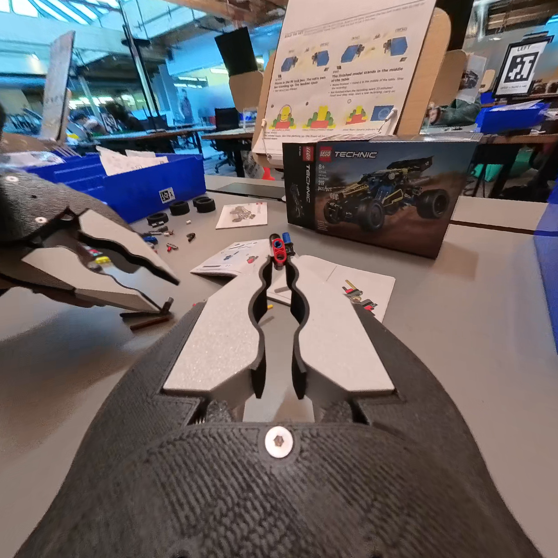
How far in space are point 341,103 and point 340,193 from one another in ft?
0.662

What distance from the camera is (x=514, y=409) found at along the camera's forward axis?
0.164 meters

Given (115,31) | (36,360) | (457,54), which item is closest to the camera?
(36,360)

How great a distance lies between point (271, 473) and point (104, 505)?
1.16 inches

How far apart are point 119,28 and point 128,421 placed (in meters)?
7.763

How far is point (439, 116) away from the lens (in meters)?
1.548

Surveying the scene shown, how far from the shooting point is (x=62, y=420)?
0.181 metres

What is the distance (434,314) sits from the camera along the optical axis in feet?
0.795

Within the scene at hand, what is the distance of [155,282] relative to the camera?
12.96 inches

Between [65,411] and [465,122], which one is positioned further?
[465,122]

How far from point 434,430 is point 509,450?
15.7cm

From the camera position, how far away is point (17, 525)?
0.134m

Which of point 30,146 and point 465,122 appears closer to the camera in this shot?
point 30,146

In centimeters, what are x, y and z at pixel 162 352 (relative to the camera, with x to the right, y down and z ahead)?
(-3.7, 2.3, 7.3)

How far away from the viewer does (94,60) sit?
15.153 ft

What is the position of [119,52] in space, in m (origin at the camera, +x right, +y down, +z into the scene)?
(-3.280, -4.638, 4.799)

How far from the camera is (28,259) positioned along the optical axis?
0.179 meters
